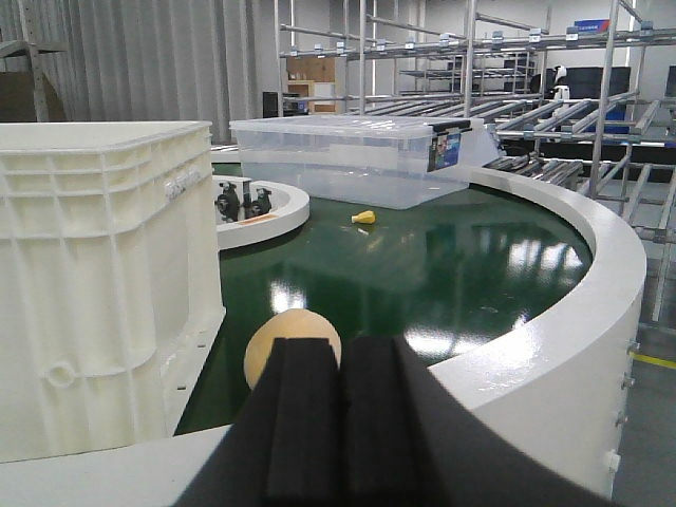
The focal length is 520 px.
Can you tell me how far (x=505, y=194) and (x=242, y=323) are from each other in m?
0.882

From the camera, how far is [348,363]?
10.3cm

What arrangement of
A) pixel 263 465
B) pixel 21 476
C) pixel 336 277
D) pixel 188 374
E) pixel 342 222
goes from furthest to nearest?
pixel 342 222 → pixel 336 277 → pixel 188 374 → pixel 21 476 → pixel 263 465

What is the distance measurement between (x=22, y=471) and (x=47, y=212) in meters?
0.152

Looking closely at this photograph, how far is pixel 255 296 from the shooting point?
66.1 cm

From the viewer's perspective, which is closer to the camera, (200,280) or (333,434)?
(333,434)

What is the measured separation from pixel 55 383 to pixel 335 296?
36.5 cm

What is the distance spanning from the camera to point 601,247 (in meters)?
0.711

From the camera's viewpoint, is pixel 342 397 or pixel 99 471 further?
pixel 99 471

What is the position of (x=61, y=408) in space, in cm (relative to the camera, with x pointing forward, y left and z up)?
(31.8, 16.6, -10.4)

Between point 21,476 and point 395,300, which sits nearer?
point 21,476

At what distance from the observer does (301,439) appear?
8.3cm

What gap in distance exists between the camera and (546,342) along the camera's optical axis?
1.309 feet

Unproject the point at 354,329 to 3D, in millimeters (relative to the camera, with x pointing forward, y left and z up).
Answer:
(542, -18, -97)

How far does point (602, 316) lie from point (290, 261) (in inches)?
17.89

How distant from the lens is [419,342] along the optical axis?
1.678ft

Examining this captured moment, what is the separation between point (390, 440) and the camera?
83 mm

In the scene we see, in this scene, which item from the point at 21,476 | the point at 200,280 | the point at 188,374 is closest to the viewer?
the point at 21,476

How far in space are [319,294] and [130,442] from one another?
34.0 cm

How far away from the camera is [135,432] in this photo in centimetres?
33.5

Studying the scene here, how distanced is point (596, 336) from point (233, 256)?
56.8 centimetres

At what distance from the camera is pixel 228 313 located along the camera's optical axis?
59.4 cm

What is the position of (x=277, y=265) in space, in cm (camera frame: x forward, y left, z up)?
(78.1, 8.9, -4.5)
